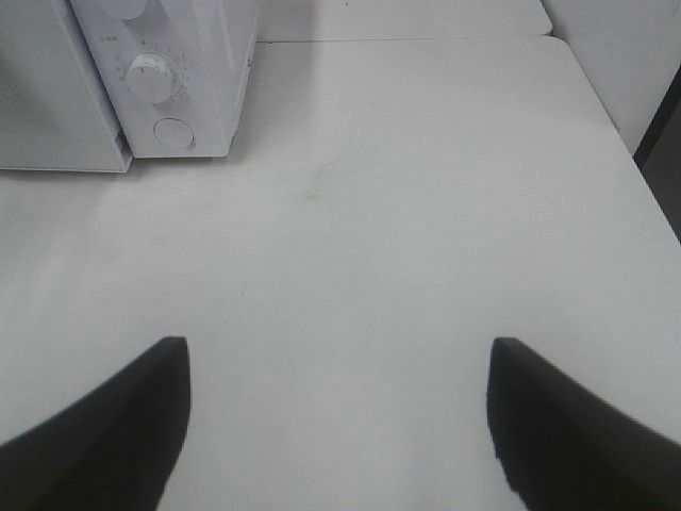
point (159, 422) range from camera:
0.098 metres
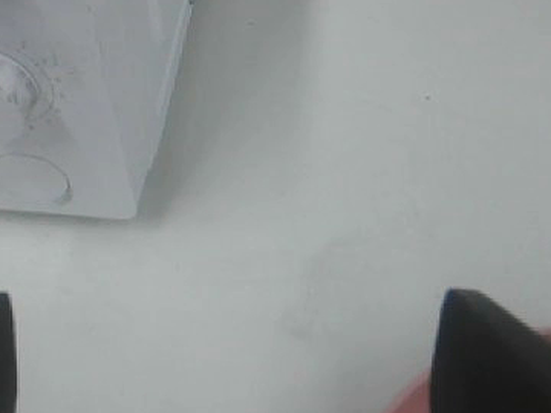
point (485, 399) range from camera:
0.104 metres
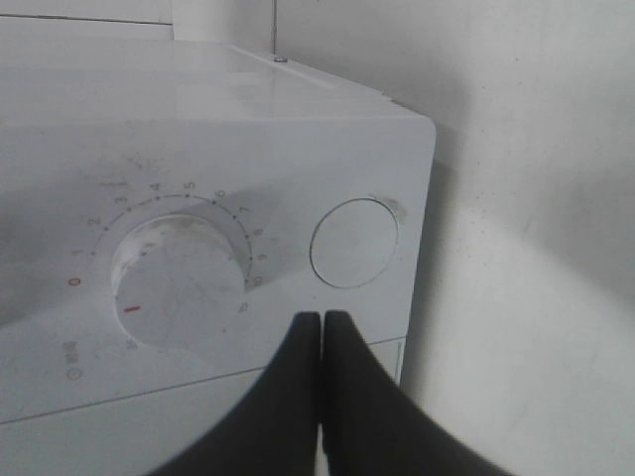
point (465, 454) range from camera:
0.065 metres
